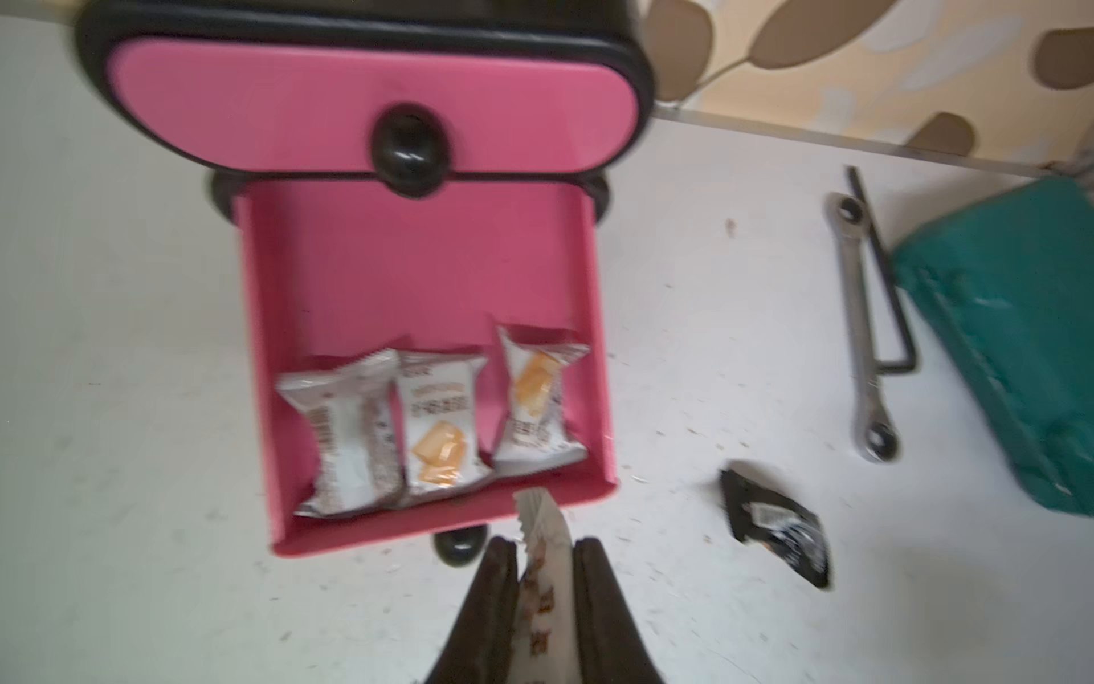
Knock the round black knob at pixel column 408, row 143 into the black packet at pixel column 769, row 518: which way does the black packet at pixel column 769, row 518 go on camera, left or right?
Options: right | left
right

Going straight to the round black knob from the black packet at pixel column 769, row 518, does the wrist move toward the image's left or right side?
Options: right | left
left

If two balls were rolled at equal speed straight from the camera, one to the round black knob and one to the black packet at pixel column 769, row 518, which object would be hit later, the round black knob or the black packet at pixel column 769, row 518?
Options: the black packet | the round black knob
the black packet

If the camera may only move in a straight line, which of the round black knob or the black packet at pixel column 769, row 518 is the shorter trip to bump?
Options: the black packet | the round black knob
the round black knob

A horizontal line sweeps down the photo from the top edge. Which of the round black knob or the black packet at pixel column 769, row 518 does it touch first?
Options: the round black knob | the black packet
the round black knob

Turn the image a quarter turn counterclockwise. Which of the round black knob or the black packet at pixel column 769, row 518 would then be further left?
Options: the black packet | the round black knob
the round black knob

